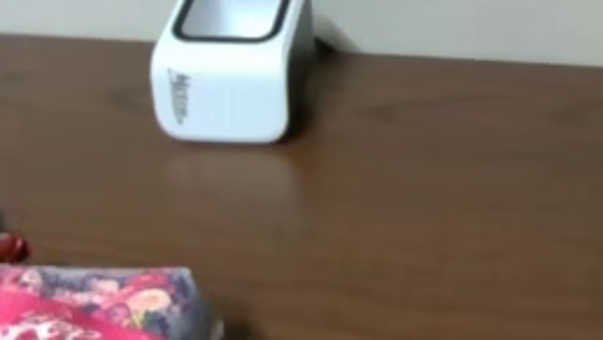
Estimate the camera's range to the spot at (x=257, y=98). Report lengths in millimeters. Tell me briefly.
The z-distance from the camera to the spot at (x=257, y=98) is 494 mm.

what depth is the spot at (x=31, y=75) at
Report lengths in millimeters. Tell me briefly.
Measured from the camera, the spot at (x=31, y=75) is 647 mm away.

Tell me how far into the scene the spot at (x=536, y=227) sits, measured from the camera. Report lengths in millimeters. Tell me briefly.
From where the picture was taken, the spot at (x=536, y=227) is about 401 mm away.

